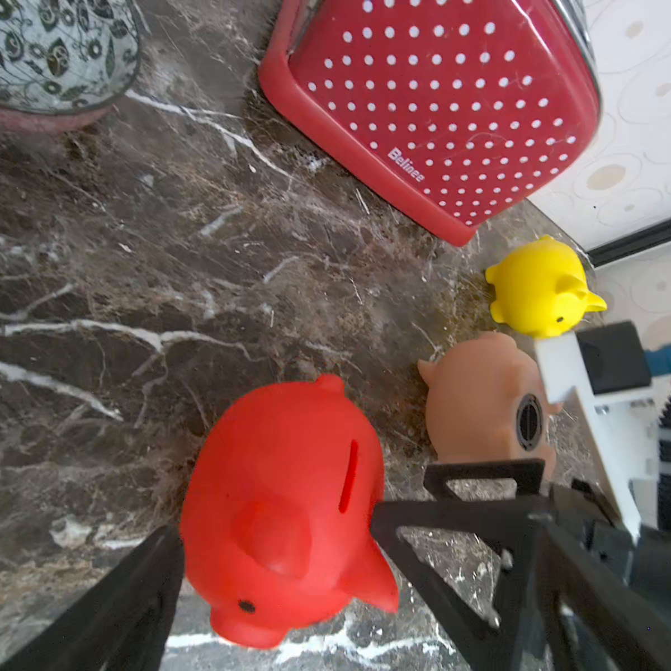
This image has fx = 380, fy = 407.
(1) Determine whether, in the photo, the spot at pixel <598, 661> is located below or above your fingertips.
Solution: below
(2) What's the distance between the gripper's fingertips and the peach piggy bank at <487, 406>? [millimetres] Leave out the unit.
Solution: 231
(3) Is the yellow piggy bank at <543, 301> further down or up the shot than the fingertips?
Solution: up
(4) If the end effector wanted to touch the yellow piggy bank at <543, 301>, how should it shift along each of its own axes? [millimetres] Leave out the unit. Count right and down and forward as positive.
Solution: (216, 76, 343)
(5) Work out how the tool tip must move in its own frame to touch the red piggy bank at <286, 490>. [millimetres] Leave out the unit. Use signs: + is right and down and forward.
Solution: (-31, 41, 54)
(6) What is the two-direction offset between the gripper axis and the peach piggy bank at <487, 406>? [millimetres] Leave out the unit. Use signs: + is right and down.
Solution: (105, 96)
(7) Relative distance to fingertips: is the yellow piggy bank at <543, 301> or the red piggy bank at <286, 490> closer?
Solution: red piggy bank
